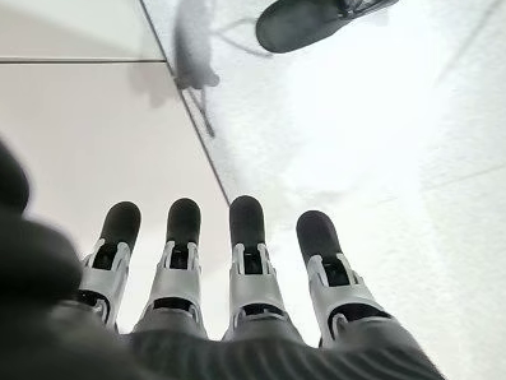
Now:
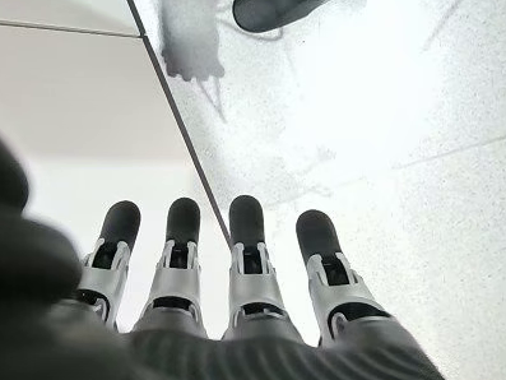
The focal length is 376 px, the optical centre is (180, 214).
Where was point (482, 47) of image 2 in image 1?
out of view
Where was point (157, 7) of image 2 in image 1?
[176, 30]
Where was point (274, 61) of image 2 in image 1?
[297, 81]
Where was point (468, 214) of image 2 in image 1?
[504, 235]
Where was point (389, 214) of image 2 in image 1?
[421, 236]
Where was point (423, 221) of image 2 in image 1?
[457, 242]
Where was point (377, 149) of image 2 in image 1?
[407, 169]
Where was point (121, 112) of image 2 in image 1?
[150, 141]
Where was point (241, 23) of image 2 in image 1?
[264, 44]
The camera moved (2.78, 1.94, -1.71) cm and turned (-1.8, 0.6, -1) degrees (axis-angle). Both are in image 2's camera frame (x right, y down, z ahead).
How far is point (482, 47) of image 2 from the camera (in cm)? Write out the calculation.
Same point in image 1: out of view, so can't triangulate
Depth by eye ≈ 46.5 cm
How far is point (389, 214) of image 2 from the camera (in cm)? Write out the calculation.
Same point in image 1: (421, 236)
Lens distortion: small
Corrected for the turn = (421, 236) rotated by (1.8, -0.6, 1) degrees = (415, 228)
Disparity in x = 415 − 389 = 26 px
Pixels from centre = 415 − 180 = 235 px
Depth = (focal length × move right − pixels from centre × move ahead) ÷ disparity = (376 × 2.78 − 235 × (-1.71)) ÷ 26 = (1045.28 − (-401.85)) ÷ 26 = 1447.13 ÷ 26 = 55.7 cm
